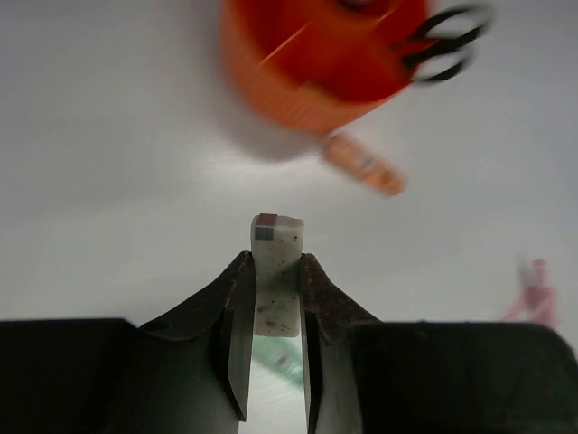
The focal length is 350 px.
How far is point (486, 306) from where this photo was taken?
384 mm

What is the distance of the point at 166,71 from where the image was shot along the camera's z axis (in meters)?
0.29

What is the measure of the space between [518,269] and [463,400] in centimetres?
44.8

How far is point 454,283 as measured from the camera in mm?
373

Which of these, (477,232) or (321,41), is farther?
(477,232)

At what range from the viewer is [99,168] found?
0.894 ft

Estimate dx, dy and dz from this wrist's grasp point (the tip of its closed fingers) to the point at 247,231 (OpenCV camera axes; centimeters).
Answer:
(-3.3, -0.8, 15.7)

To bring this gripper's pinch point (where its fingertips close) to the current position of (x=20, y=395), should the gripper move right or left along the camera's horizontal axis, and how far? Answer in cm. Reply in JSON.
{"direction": "left", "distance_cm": 1.7}

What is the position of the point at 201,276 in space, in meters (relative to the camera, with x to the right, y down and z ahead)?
(-0.074, 0.045, 0.293)

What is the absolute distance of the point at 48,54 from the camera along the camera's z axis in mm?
265

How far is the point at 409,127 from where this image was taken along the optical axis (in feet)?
1.19

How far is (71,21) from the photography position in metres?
0.27

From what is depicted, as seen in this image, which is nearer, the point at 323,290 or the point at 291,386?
the point at 323,290

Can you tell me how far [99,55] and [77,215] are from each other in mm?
127

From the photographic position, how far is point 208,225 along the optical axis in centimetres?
29.6

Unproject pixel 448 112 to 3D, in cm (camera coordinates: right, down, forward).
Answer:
(17.0, -11.8, 37.9)

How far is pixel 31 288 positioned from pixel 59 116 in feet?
0.43

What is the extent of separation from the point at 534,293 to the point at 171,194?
413 millimetres

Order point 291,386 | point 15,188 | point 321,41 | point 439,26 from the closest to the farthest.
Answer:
point 321,41
point 15,188
point 291,386
point 439,26

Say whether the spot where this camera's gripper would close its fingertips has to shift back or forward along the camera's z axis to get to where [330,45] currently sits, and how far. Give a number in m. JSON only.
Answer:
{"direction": "forward", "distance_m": 0.072}

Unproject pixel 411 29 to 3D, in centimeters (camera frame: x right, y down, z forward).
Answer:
(8.7, -14.0, 25.5)

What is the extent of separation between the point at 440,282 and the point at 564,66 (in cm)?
32.6

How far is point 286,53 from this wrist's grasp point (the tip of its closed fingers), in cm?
15.2

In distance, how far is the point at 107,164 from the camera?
0.28 metres

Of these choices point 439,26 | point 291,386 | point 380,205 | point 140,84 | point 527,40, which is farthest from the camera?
point 527,40

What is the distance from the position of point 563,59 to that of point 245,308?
531mm

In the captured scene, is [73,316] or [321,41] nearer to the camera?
[321,41]
